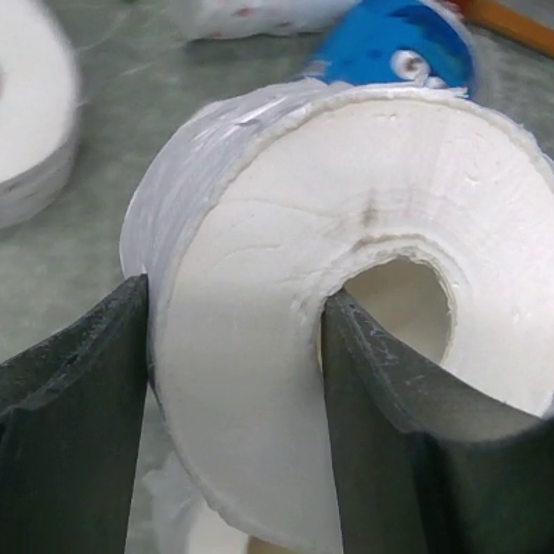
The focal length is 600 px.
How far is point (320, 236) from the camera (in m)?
0.130
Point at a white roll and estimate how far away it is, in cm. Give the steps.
Pixel: (377, 190)
Endpoints: (159, 402), (539, 152)
Apparent size = √((539 − 159)² + (402 − 152)²) = 455 px
Real size ≈ 10.3 cm
Depth = focal length × real size ÷ apparent size = 600 × 10.3 ÷ 455 = 13.6 cm
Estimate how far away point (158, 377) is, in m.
0.129
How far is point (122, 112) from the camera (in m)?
0.425
